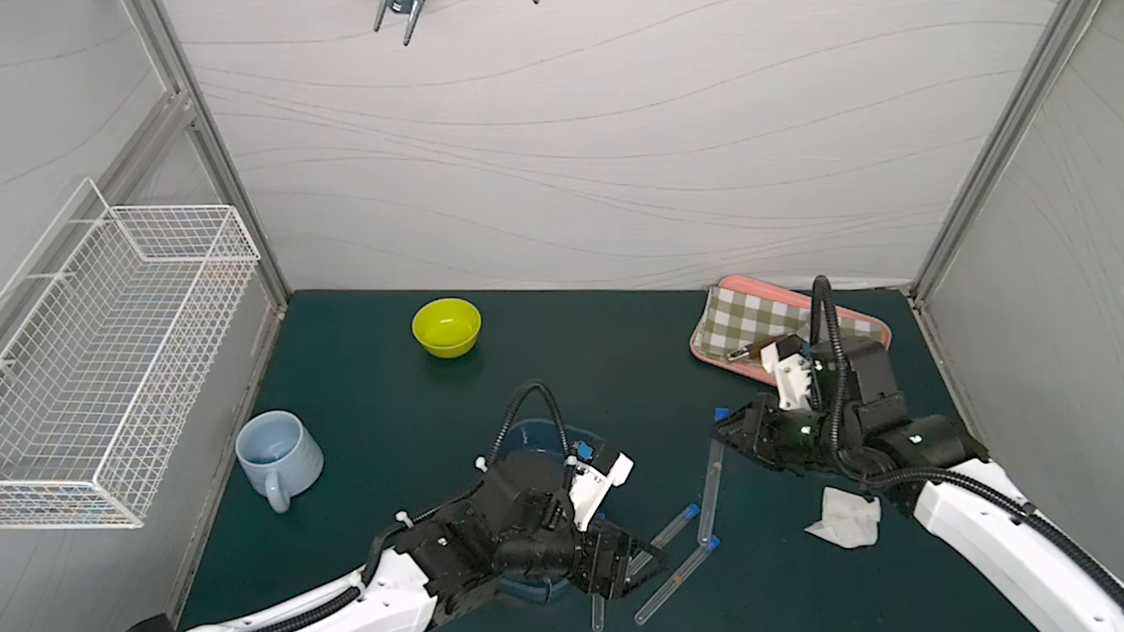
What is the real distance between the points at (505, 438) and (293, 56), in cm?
66.4
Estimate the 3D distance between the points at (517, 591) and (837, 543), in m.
0.440
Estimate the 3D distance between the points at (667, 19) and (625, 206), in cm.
32.5
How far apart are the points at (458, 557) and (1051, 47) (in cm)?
99.2
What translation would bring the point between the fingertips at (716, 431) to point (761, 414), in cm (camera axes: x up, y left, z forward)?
3.0, -2.4, -10.5
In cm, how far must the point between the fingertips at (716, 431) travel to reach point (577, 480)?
19.8
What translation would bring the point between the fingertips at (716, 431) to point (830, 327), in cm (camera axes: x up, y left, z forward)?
11.6, -6.3, -19.2
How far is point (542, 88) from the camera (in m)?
0.960
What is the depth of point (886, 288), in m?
1.273
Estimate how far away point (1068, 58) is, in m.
0.910
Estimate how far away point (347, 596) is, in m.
0.519
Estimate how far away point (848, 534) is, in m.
0.931
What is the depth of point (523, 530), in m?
0.625
